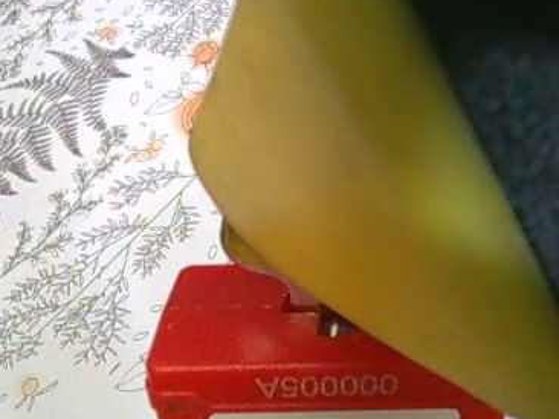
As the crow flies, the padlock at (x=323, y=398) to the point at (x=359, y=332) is 0.3 inches.
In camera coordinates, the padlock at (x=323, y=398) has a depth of 2.4 inches.
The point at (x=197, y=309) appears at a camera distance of 2.7 inches.
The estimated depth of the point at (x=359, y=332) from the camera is 2.4 inches.
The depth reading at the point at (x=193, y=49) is 15.9 inches.
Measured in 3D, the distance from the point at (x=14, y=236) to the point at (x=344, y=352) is 12.8 inches.
